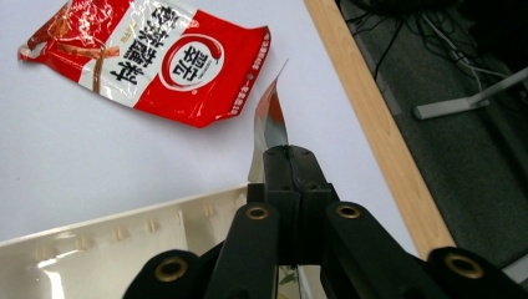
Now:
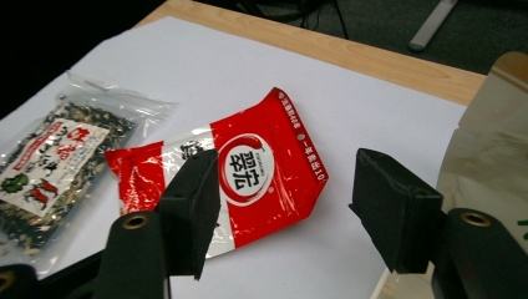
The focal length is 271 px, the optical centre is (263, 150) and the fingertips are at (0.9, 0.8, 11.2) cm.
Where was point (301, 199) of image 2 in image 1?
[206, 114]
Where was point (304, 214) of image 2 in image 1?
[199, 125]
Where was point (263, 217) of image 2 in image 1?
[171, 104]
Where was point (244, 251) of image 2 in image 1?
[138, 115]
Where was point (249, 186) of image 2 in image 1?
[183, 77]
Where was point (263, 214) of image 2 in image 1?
[173, 103]
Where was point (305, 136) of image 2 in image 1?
[253, 78]
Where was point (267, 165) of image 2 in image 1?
[208, 74]
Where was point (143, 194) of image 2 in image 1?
[95, 11]
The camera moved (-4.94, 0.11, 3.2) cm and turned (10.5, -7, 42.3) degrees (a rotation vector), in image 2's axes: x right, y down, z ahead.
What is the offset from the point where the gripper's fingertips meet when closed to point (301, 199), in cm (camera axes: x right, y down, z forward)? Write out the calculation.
Same point in image 1: (206, 114)
Lens distortion: small
With the camera's turn undone = (206, 114) rotated by (-10.5, 7, -42.3) degrees = (245, 195)
Disparity in x = 245 - 301 = -56 px
Pixels from centre = 245 - 263 = -18 px
Depth = (focal length * move right - pixels from centre * move ahead) / disparity = (271 * (-4.94) - (-18) * 3.2) / (-56) = (-1338.74 - (-57.6)) / (-56) = -1281.14 / (-56) = 22.9 cm
Right of the camera = (x - centre x) * depth / focal length = (301 - 263) * 22.9 / 271 = 3.2 cm
Down from the camera = (y - centre y) * depth / focal length = (199 - 150) * 22.9 / 271 = 4.1 cm
Offset = (right, down, depth) - fingertips = (3.2, 4.1, 22.9) - (0.9, 0.8, 11.2) = (2.3, 3.3, 11.7) cm
Between the fingers? no
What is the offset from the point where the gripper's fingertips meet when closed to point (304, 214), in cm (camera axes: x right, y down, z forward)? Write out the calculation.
Same point in image 1: (199, 125)
Lens distortion: small
With the camera's turn undone = (199, 125) rotated by (-10.5, 7, -42.3) degrees = (247, 208)
Disparity in x = 247 - 304 = -57 px
Pixels from centre = 247 - 263 = -16 px
Depth = (focal length * move right - pixels from centre * move ahead) / disparity = (271 * (-4.94) - (-16) * 3.2) / (-57) = (-1338.74 - (-51.2)) / (-57) = -1287.54 / (-57) = 22.6 cm
Right of the camera = (x - centre x) * depth / focal length = (304 - 263) * 22.6 / 271 = 3.4 cm
Down from the camera = (y - centre y) * depth / focal length = (214 - 150) * 22.6 / 271 = 5.3 cm
Offset = (right, down, depth) - fingertips = (3.4, 5.3, 22.6) - (0.9, 0.8, 11.2) = (2.5, 4.5, 11.4) cm
Between the fingers? no
